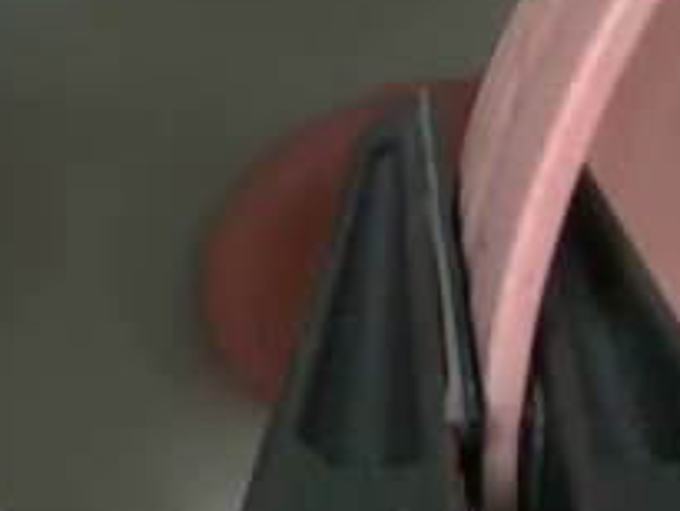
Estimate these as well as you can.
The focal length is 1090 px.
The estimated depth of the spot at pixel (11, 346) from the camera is 0.410 m.
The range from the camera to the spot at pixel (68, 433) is 0.379 m.
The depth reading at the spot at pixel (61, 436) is 0.378 m.
